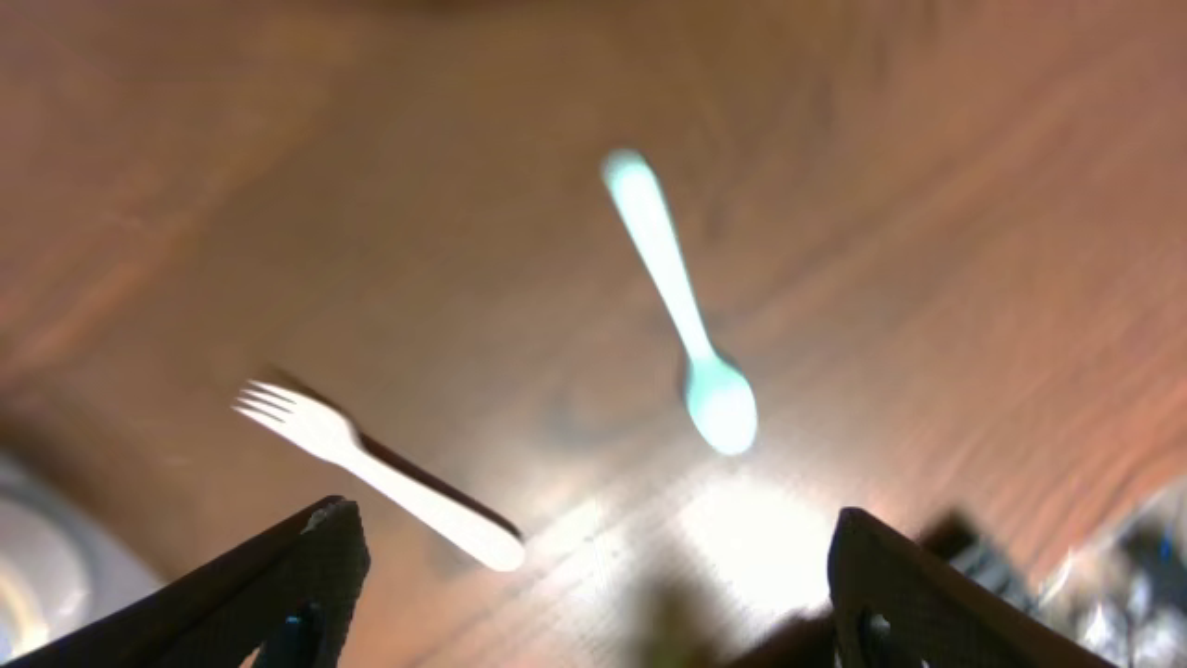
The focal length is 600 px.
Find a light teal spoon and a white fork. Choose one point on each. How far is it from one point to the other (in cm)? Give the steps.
Light teal spoon: pixel (718, 396), depth ≈ 31.1 cm
White fork: pixel (282, 409), depth ≈ 30.9 cm
Offset across the image ≈ 22.5 cm
Depth offset = 31.1 − 30.9 = 0.2 cm
Distance = √(offset across the image² + depth offset²) = √(22.5² + 0.2²) = 22.5 cm
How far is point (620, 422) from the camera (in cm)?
31.5
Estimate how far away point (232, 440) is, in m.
0.313
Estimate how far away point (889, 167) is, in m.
0.294
